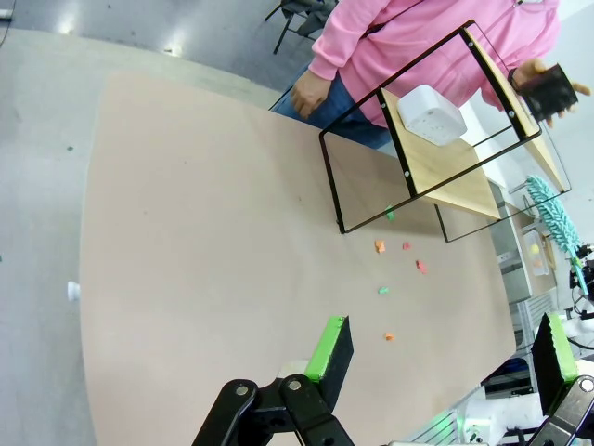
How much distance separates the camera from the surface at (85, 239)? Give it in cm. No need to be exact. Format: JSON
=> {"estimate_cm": 33}
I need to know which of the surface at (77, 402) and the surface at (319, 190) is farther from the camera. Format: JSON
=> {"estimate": "surface at (77, 402)"}
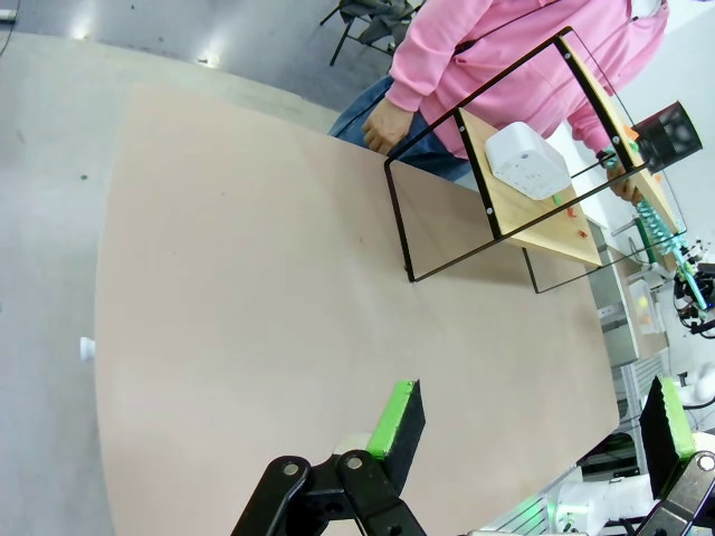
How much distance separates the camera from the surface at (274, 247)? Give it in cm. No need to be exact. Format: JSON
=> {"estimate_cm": 52}
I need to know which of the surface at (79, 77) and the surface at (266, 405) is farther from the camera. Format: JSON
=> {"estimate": "surface at (79, 77)"}
